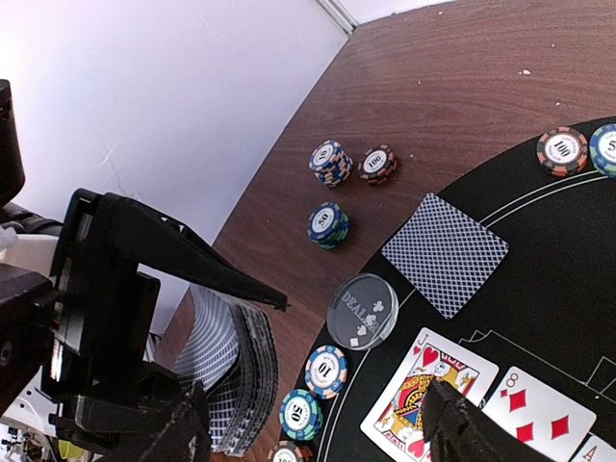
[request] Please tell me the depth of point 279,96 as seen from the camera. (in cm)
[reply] 55.1 cm.
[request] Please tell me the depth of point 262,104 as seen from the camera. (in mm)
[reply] 538 mm.
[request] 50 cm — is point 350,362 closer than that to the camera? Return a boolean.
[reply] True
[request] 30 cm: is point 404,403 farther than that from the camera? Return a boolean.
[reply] False
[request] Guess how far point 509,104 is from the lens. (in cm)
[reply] 23.6 cm.
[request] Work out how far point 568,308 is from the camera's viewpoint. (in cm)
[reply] 14.3 cm.
